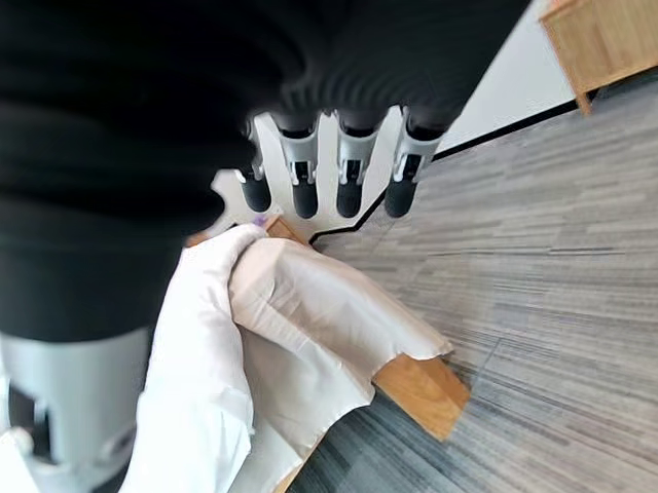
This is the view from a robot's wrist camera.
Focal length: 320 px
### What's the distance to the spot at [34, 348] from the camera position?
66 millimetres

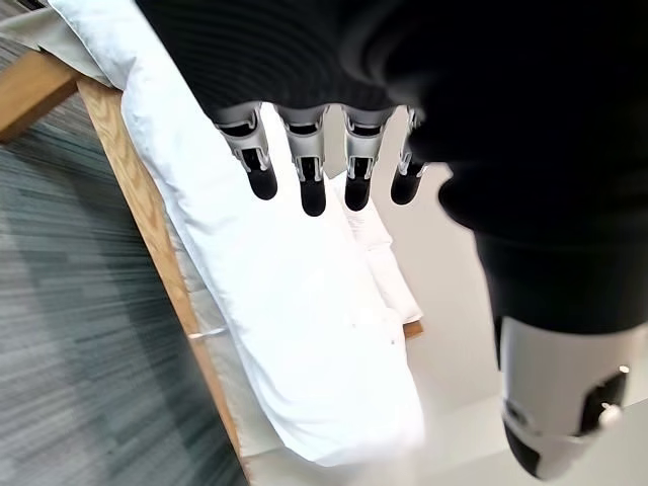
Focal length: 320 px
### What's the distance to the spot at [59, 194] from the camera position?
749 millimetres

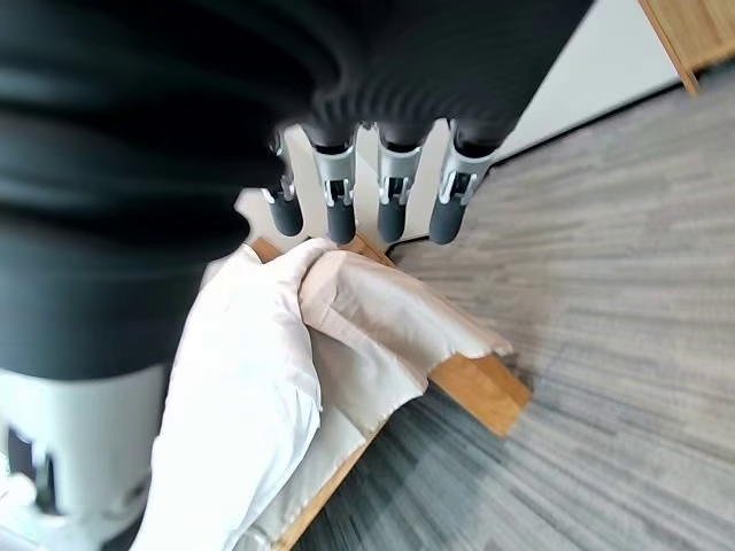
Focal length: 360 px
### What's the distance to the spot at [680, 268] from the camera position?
739 millimetres

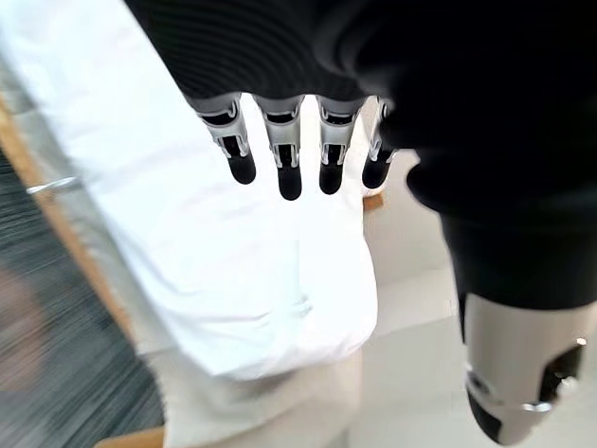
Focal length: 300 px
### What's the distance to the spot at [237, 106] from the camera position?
129 millimetres

